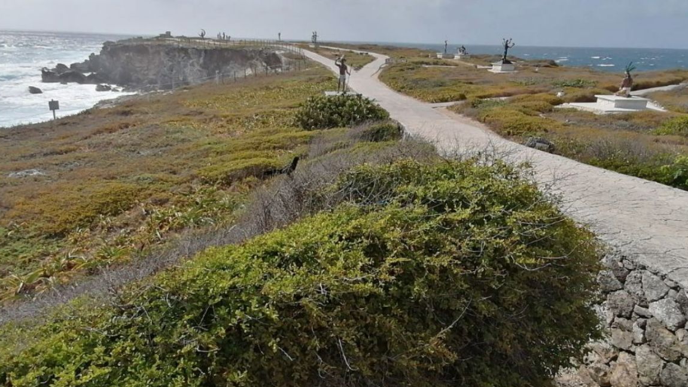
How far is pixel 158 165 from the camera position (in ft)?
38.2

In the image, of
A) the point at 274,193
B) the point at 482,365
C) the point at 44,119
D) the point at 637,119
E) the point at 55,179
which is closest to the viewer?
the point at 482,365

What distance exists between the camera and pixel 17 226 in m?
7.89

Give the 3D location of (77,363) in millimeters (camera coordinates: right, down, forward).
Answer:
(-1331, 851, 2257)

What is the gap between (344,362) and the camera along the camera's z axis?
2674 mm

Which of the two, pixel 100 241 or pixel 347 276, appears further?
pixel 100 241

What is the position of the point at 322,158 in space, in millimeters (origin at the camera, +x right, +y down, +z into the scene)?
(-336, -553, 7076)

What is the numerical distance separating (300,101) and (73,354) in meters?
18.6

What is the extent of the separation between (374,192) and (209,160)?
28.4ft

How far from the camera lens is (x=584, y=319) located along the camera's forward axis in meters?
3.52

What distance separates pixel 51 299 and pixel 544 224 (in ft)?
14.3

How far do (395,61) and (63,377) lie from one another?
41184 millimetres

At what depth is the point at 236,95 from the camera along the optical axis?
82.2ft

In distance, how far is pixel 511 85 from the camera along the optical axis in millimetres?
23697

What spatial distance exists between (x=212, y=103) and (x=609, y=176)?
2011 centimetres

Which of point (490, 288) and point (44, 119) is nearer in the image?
point (490, 288)

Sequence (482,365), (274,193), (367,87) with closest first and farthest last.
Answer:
(482,365)
(274,193)
(367,87)

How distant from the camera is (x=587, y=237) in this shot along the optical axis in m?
3.67

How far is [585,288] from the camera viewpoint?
348cm

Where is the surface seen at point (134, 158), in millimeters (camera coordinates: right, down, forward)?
(-6016, -1017, 12851)

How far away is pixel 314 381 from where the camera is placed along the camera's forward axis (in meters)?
2.64

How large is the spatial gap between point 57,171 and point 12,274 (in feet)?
20.8
